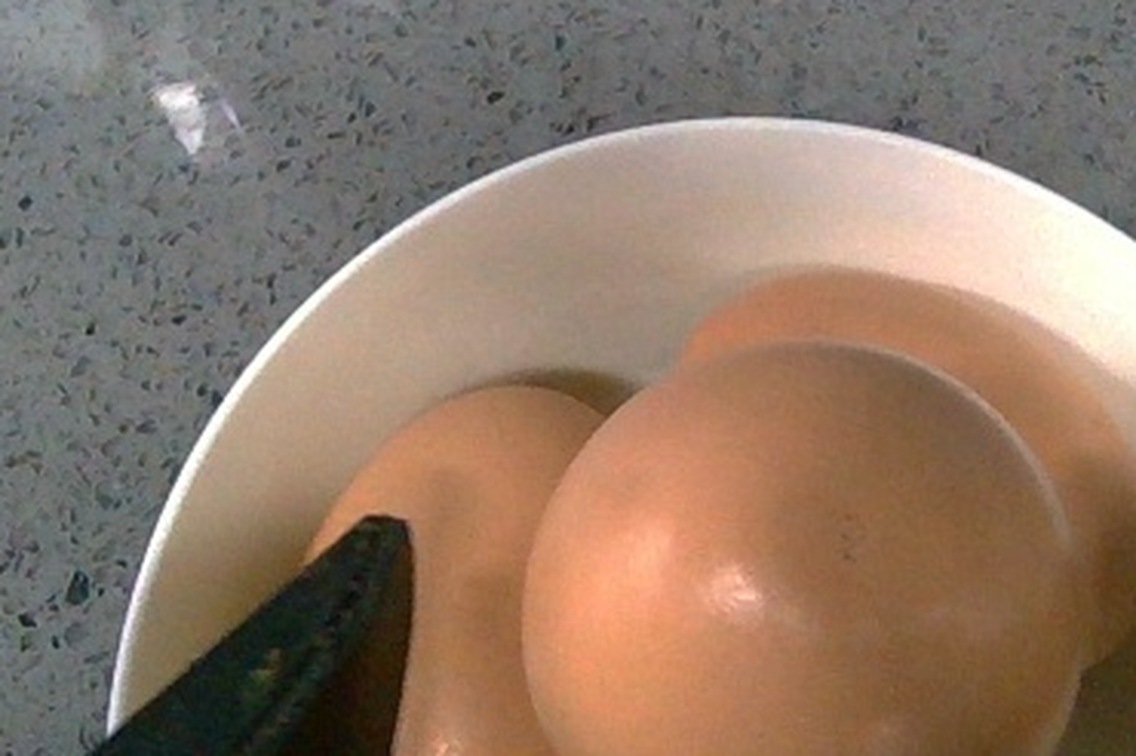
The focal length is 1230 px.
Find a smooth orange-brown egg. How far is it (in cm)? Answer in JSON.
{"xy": [802, 603], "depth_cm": 7.9}
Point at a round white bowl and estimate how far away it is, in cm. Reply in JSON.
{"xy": [578, 259], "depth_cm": 13.6}
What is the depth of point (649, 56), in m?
0.201
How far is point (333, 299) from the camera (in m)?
0.123
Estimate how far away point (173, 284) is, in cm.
18.0
